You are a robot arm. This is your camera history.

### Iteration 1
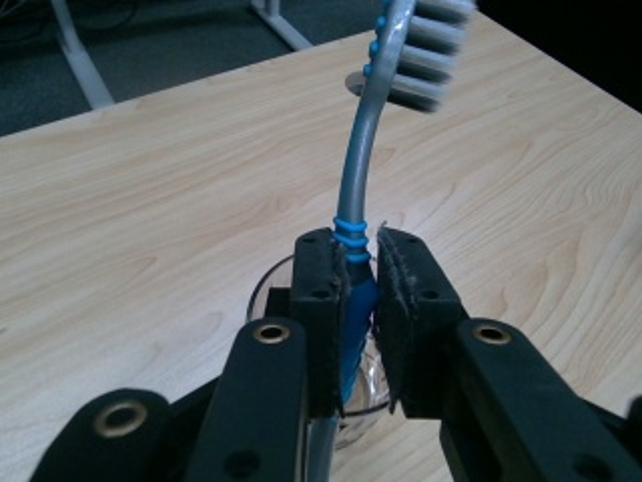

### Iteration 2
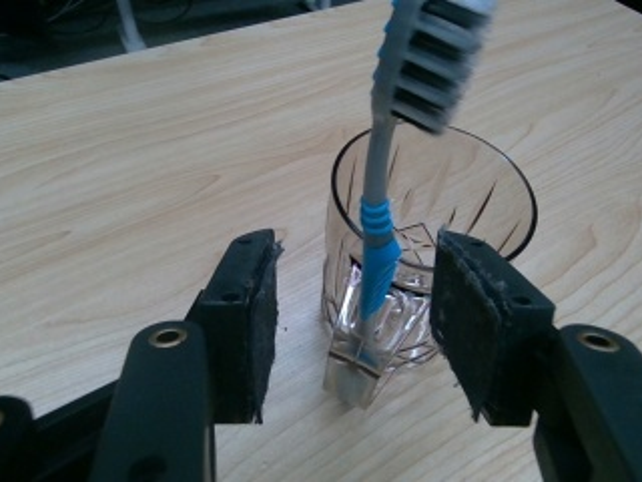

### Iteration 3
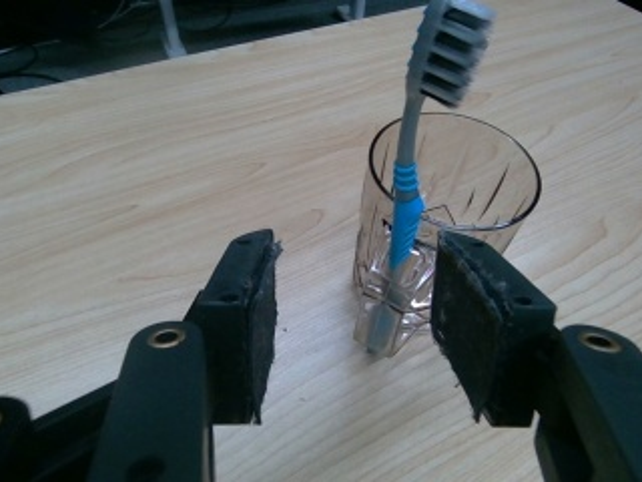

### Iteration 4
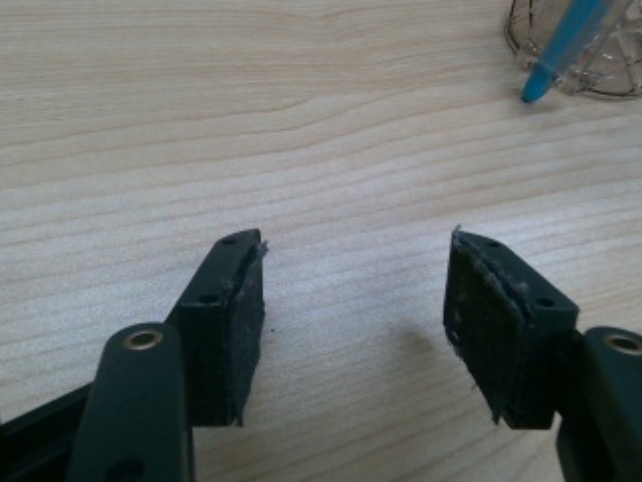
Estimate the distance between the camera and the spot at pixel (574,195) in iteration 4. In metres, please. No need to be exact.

0.15 metres, roughly.

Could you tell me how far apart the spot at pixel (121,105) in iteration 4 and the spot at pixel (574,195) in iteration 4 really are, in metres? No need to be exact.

I get 0.15 metres.

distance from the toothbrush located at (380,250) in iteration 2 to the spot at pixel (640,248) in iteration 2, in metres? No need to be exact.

0.25 metres or so.

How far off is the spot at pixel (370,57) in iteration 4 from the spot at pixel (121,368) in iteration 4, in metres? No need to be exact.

Roughly 0.15 metres.

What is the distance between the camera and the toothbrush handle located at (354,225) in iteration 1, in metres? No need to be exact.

Somewhere near 0.10 metres.

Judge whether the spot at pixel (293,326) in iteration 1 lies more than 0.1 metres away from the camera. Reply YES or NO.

NO

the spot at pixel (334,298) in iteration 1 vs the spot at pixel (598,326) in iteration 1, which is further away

That's the spot at pixel (598,326) in iteration 1.

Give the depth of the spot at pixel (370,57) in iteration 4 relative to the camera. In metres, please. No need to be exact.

0.17 metres or so.

